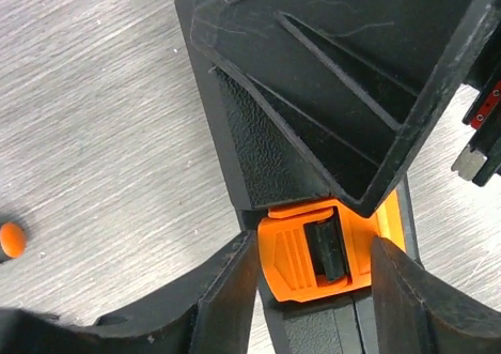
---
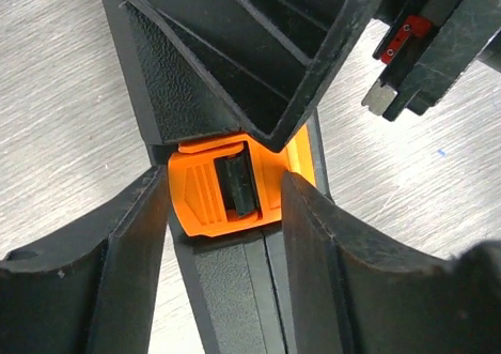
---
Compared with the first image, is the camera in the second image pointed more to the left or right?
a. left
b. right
b. right
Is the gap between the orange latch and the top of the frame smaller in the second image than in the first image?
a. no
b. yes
b. yes
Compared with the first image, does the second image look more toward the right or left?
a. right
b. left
a. right
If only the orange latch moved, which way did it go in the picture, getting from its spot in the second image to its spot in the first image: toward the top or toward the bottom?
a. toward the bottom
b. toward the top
a. toward the bottom
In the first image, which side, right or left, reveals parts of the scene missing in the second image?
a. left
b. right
a. left
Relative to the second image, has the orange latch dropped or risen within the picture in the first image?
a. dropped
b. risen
a. dropped
